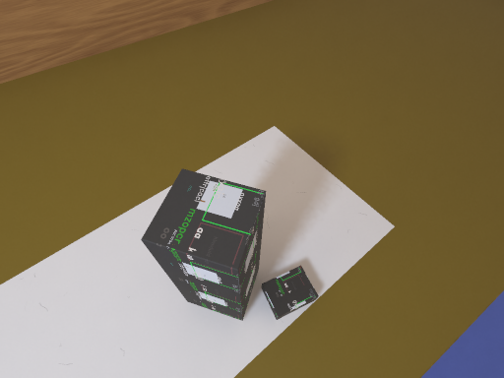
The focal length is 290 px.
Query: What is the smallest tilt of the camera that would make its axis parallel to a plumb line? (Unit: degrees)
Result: 34
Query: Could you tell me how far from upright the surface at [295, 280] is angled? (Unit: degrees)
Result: 90
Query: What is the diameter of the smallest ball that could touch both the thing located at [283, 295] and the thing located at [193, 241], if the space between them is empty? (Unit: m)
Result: 0.011
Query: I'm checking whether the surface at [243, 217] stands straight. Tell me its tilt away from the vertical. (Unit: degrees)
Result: 90
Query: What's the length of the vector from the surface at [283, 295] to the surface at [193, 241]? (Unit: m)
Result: 0.195
